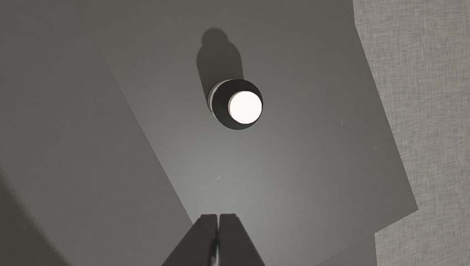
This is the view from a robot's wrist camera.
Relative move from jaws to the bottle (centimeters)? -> right 1 cm, then up 2 cm, then forward 16 cm
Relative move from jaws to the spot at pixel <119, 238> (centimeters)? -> left 15 cm, then down 18 cm, then forward 24 cm
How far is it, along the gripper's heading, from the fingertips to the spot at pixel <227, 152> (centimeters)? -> approx. 28 cm
